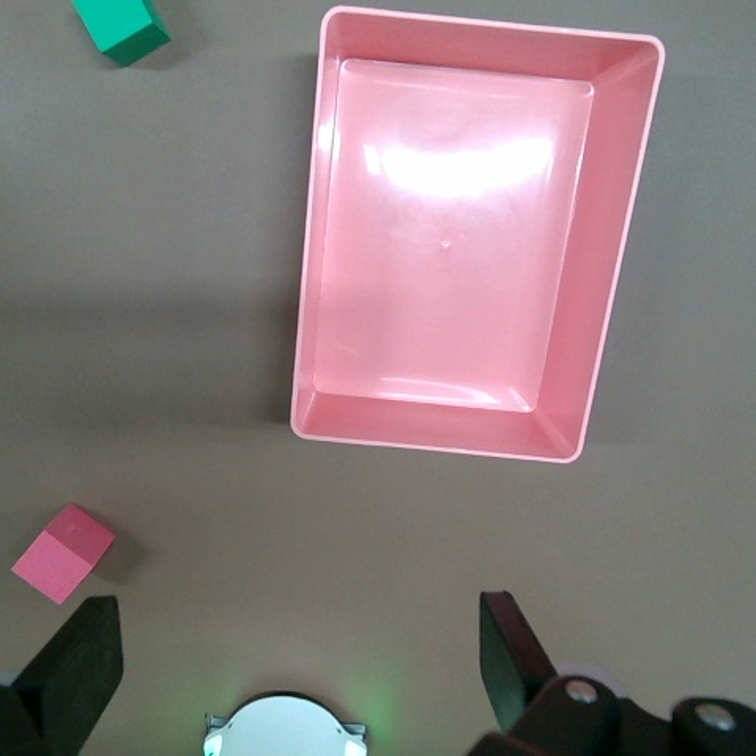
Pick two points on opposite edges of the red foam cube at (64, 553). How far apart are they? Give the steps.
True span ~ 6.0 cm
Edge pixels: (41, 533), (87, 573)
Span in the image = sqrt((87 - 41)**2 + (573 - 533)**2) = 61 px
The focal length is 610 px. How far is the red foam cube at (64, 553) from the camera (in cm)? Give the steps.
Distance from the camera = focal length * true span / span in the image = 610 * 6.0 / 61 = 60.0 cm
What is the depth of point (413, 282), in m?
0.563
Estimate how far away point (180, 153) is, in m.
0.539
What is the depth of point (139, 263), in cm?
56.6
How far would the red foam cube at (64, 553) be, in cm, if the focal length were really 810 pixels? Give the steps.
Distance from the camera = focal length * true span / span in the image = 810 * 6.0 / 61 = 79.7 cm
